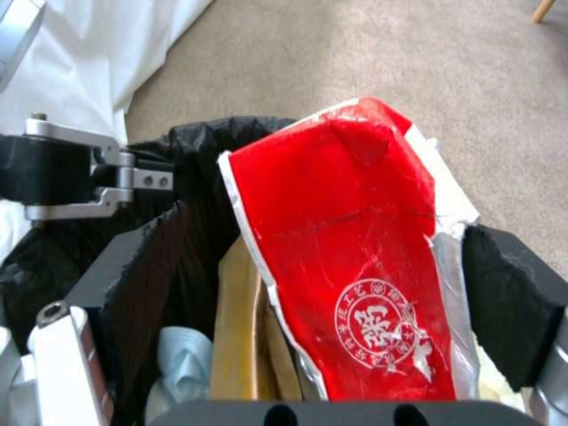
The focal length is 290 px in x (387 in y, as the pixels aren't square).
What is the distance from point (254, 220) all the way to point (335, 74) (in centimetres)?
81.3

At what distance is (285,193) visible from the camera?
0.12 m

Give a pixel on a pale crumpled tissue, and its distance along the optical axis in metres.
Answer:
[184,355], 0.230 metres

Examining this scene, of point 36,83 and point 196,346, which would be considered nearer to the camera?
point 196,346

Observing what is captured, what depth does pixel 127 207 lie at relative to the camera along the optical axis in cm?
19.7

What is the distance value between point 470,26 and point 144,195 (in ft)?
4.39

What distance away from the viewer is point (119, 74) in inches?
24.91

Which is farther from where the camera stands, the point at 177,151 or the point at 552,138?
the point at 552,138

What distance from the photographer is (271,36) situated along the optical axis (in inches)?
36.45

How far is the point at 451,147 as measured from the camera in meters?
0.75

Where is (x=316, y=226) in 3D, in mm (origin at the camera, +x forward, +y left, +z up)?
(117, -13, -4)

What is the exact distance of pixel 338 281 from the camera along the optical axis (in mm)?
118

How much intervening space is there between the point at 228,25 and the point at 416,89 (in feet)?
2.00

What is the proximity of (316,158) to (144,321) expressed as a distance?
7.4cm

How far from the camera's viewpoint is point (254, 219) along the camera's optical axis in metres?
0.12

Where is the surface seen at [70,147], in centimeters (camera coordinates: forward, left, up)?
(14.9, 11.2, 2.6)

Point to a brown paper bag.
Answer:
(239, 332)

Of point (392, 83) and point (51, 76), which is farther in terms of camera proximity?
point (392, 83)

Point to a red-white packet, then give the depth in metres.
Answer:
[355,261], 0.115 metres

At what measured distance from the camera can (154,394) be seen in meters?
0.23
